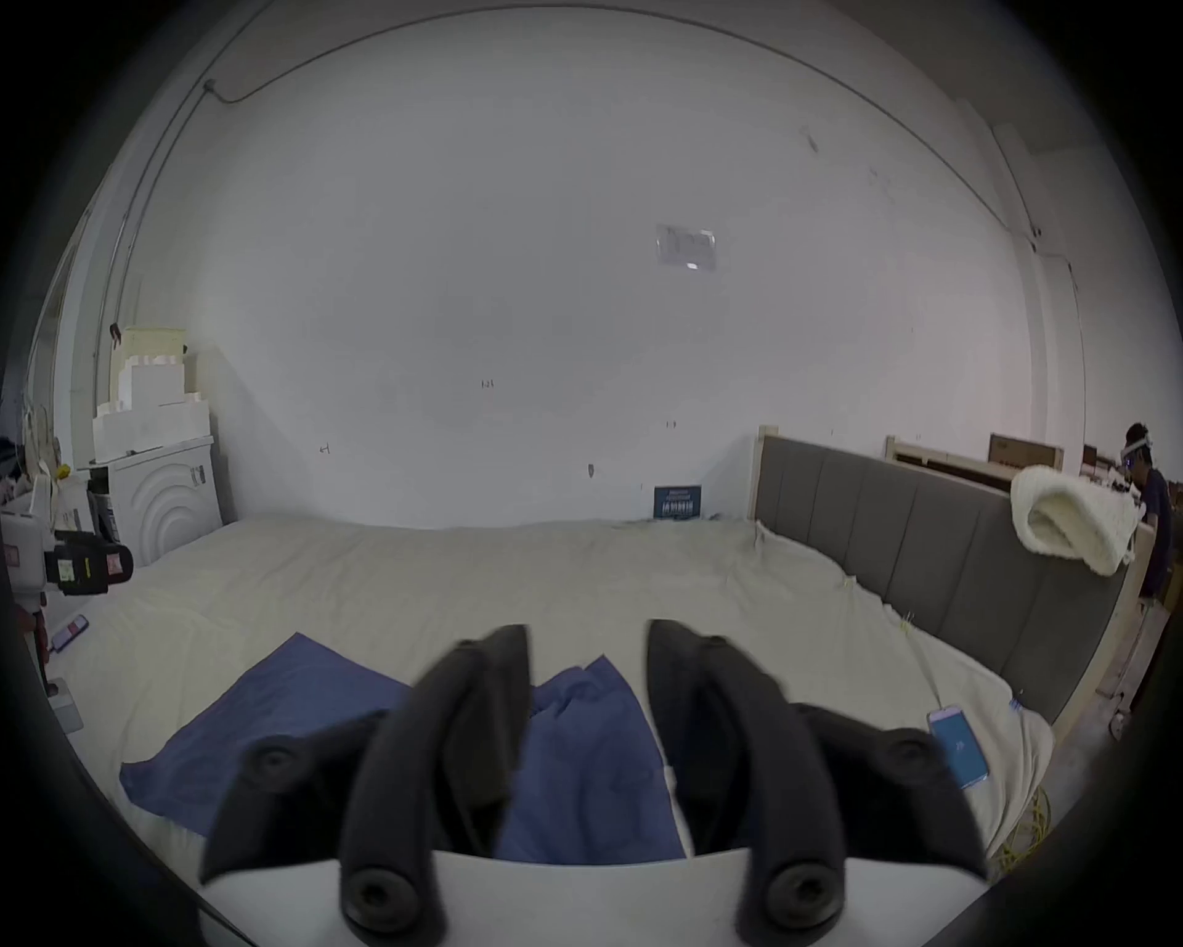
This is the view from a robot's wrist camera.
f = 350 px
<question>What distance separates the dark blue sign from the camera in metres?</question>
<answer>1.210 m</answer>
